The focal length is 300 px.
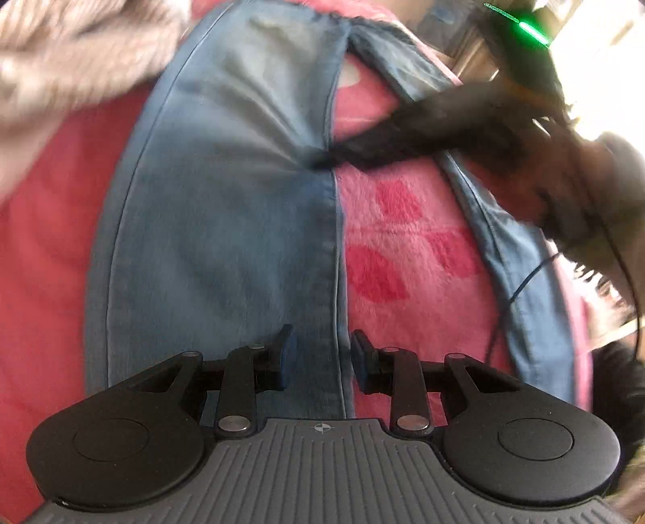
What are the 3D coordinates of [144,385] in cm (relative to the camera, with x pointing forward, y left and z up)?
(7.2, 5.2, -3.4)

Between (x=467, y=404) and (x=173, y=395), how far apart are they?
0.251ft

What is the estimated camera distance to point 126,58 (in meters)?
0.12

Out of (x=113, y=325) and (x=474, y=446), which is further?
(x=113, y=325)

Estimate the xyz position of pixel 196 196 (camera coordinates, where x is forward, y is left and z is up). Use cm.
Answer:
(14.6, 6.6, 3.7)

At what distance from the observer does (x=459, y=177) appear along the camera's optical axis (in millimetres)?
249

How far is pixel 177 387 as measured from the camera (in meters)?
0.07

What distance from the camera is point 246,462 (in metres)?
0.05

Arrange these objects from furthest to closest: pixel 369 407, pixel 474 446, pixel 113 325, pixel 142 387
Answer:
pixel 369 407, pixel 113 325, pixel 142 387, pixel 474 446

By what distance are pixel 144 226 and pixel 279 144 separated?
10.1 cm

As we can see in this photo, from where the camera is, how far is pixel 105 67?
0.10 m

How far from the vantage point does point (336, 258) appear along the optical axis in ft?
0.53

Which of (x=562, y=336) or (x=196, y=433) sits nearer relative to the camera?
(x=196, y=433)

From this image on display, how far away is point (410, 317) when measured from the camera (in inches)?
6.68

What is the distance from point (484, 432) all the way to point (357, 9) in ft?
2.51

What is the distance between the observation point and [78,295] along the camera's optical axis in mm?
104

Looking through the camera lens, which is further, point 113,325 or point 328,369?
point 328,369

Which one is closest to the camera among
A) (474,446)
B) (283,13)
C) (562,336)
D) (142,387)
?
(474,446)

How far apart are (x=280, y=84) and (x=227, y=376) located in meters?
0.23

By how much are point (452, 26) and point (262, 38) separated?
1.44m

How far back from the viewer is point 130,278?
11.2 cm

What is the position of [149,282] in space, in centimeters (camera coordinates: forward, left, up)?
(11.5, 7.4, -0.6)

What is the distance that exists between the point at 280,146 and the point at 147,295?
0.12 m
